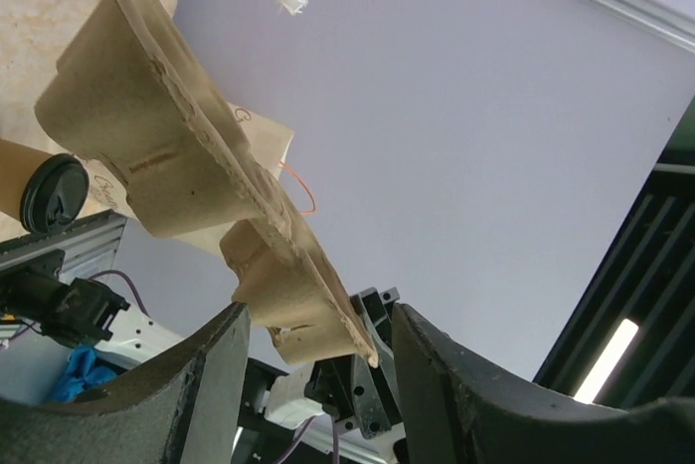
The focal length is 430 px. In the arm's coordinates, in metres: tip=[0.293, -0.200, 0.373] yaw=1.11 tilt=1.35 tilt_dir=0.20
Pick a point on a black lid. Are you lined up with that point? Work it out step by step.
Black lid: at (59, 183)
Spot straight below the gripper: left of the image
Gap right in the image ≈ -0.066 m (as if seen from straight overhead; perspective puts the point's pixel right of the landing spot)
Gap up in the image ≈ -0.290 m
Image right, in the arm's axes = (cos(yaw), sin(yaw)) = (cos(1.11), sin(1.11)) = (0.445, 0.896)
Image up, in the arm's axes = (-sin(yaw), cos(yaw)) = (-0.896, 0.445)
Move = gap right × image right + gap up × image up = -0.066 × (0.445, 0.896) + (-0.290) × (-0.896, 0.445) = (0.230, -0.188) m
New position = tip + move = (0.293, -0.200) + (0.230, -0.188) = (0.523, -0.388) m
Length of the move = √(0.230² + (-0.188)²) = 0.297 m
Lined up (within 0.02 m)? 0.297 ≥ 0.02, so no
